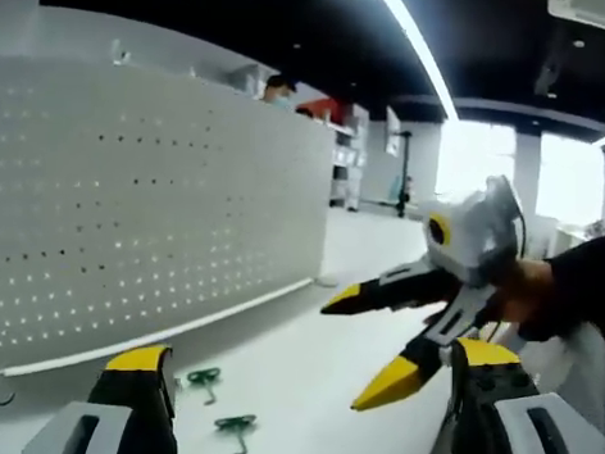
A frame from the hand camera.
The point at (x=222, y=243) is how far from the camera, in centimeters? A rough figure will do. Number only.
42
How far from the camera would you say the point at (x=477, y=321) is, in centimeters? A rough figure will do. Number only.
16
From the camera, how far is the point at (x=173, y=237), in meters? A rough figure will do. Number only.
0.35
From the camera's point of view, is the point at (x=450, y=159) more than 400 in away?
no
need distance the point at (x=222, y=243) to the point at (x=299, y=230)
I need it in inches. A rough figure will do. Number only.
8
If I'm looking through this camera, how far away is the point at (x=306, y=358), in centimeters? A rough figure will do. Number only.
36
